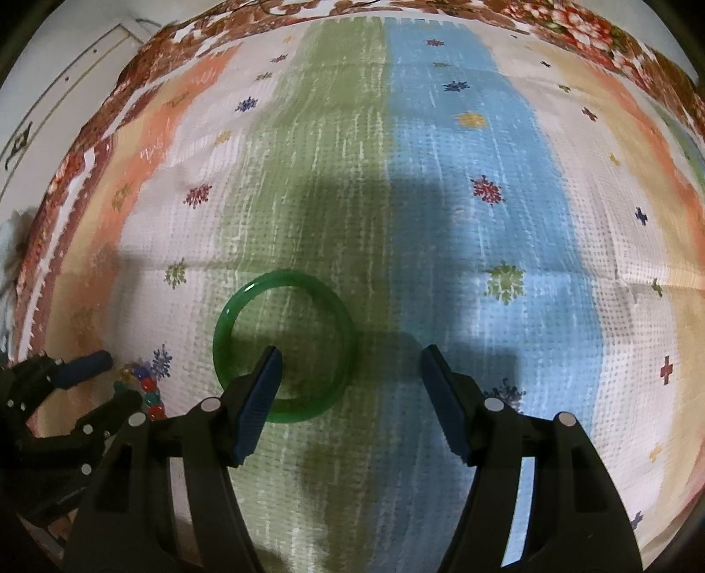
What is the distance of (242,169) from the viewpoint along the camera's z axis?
0.168 meters

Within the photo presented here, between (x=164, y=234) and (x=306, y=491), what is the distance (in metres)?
0.188

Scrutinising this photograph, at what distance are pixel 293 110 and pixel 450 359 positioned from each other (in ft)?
0.687

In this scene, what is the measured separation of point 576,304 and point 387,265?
0.105 meters

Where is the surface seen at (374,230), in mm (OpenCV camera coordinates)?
(11, -28, 138)

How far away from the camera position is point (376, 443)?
10.5 centimetres

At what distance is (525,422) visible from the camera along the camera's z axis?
0.067 m

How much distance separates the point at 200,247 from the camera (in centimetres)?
15.1

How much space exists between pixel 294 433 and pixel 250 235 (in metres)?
0.110

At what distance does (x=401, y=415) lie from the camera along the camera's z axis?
0.354 feet

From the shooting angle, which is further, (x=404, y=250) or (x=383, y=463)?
(x=404, y=250)

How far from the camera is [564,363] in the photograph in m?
0.099

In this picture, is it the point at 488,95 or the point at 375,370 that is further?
the point at 488,95

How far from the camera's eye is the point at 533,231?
0.123 meters

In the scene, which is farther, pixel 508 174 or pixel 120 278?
pixel 120 278

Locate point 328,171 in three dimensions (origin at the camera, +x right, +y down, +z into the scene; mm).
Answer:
(-15, -70, 155)

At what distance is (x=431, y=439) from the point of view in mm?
102

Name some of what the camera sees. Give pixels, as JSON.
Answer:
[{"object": "green bangle", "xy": [284, 346]}]
